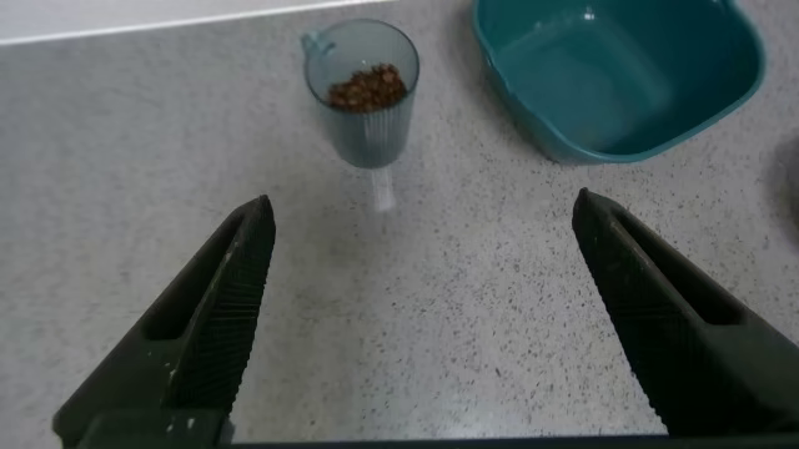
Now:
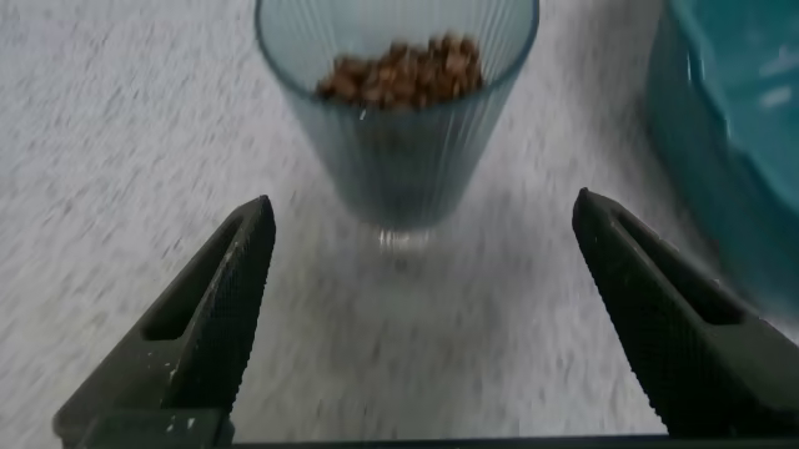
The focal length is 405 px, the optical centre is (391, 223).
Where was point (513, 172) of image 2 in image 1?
[429, 123]
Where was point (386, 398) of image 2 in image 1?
[395, 247]
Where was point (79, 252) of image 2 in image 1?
[206, 224]
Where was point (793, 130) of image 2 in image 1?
[562, 69]
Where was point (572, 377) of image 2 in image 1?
[478, 214]
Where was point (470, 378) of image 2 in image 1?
[431, 227]
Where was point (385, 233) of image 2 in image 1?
[371, 171]
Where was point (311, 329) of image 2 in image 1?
[348, 227]
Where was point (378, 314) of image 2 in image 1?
[380, 211]
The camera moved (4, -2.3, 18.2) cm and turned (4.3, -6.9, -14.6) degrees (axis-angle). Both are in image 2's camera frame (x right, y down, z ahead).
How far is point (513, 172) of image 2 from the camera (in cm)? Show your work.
Match in image 1: (429, 123)
Lens distortion: small
With the camera's turn undone = (429, 123) rotated by (-4.3, 6.9, 14.6) degrees = (498, 172)
Disparity in x = 498 − 513 = -15 px
Pixels from centre = 498 − 391 = 107 px
Depth = (focal length × move right − pixels from centre × move ahead) / disparity = (405 × 4 − 107 × 18.2) / (-15) = (1620 − 1947.4) / (-15) = -327.4 / (-15) = 21.8 cm
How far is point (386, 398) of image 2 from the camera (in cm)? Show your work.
Match in image 1: (395, 247)
Lens distortion: small
With the camera's turn undone = (395, 247) rotated by (-4.3, 6.9, 14.6) degrees = (434, 284)
Disparity in y = 284 − 398 = -114 px
Pixels from centre = 284 − 223 = 61 px
Depth = (focal length × move down − pixels from centre × move ahead) / disparity = (405 × (-2.3) − 61 × 18.2) / (-114) = (-931.5 − 1110.2) / (-114) = -2041.7 / (-114) = 17.9 cm
